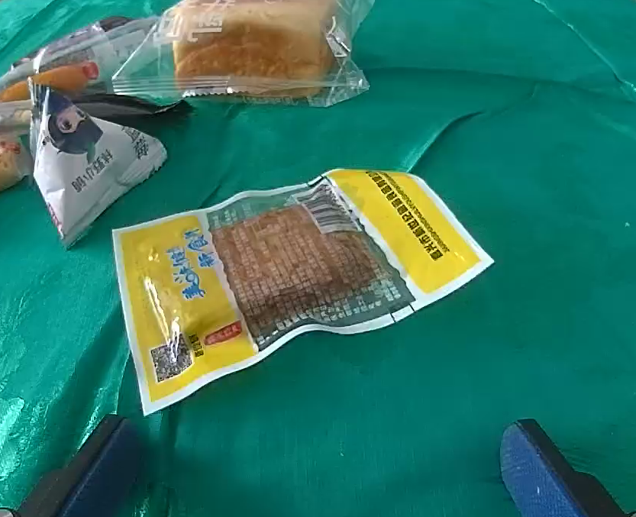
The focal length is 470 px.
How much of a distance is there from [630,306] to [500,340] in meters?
0.056

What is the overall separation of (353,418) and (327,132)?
12.4 cm

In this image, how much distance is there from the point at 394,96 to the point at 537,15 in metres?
0.221

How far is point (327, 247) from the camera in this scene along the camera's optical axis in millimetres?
147

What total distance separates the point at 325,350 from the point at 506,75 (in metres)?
0.201

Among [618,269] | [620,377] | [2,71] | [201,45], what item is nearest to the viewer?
[620,377]

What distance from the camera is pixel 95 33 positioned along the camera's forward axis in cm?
24.8

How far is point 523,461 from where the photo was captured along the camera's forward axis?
9.3 cm

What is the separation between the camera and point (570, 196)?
0.172 m

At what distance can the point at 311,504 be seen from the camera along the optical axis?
101 millimetres

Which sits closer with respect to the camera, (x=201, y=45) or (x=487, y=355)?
(x=487, y=355)

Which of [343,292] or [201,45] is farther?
[201,45]

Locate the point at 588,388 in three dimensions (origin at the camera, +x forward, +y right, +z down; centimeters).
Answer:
(11.8, 8.0, 3.7)

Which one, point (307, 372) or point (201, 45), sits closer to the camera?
point (307, 372)

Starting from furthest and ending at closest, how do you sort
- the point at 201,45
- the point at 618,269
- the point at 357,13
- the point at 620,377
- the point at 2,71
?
the point at 2,71
the point at 357,13
the point at 201,45
the point at 618,269
the point at 620,377

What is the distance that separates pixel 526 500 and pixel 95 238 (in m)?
0.158

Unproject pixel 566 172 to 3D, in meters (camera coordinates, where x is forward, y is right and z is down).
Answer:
(0.183, 0.108, -0.039)

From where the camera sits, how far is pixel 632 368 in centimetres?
12.2

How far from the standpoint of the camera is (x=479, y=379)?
0.400 feet

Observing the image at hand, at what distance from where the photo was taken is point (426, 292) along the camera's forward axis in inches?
5.45

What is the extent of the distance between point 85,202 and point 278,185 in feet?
0.233

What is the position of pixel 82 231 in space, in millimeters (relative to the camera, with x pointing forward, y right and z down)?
(153, -83, -11)

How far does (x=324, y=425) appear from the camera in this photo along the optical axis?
0.114 metres
